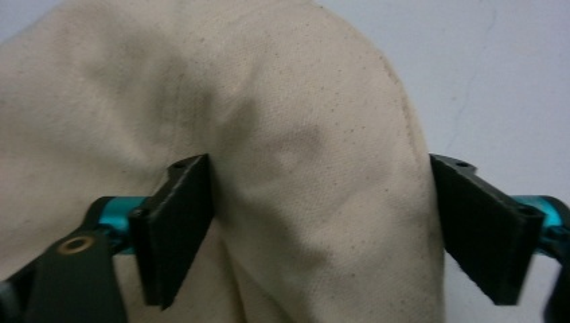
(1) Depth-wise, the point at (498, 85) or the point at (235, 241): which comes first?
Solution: the point at (235, 241)
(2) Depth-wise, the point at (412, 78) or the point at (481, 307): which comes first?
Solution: the point at (481, 307)
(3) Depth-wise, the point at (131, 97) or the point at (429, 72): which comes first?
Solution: the point at (131, 97)
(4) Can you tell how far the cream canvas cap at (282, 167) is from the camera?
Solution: about 7.5 centimetres
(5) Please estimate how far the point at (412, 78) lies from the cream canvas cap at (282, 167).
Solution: about 9.7 centimetres
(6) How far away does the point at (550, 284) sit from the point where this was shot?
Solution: about 9.0 centimetres
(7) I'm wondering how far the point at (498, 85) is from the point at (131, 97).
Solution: about 16.4 centimetres
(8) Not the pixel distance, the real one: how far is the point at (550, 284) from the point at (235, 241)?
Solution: about 9.8 centimetres
